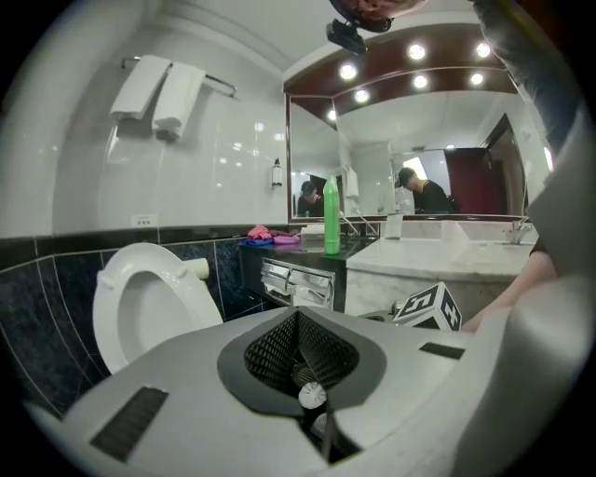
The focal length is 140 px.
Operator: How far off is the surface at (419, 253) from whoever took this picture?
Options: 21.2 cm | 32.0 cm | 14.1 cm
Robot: 32.0 cm
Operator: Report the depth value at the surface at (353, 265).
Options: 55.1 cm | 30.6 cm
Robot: 30.6 cm
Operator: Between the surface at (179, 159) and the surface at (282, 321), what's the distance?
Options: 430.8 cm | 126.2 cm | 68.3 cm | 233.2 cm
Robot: 68.3 cm
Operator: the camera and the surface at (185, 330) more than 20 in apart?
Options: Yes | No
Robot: No
